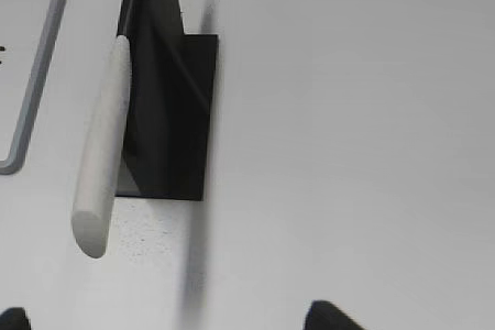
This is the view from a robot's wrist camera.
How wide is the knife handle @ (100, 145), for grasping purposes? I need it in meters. approx. 0.022 meters
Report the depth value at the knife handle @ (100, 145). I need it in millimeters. approx. 292 millimeters
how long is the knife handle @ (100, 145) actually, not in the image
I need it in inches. approx. 5.3 inches
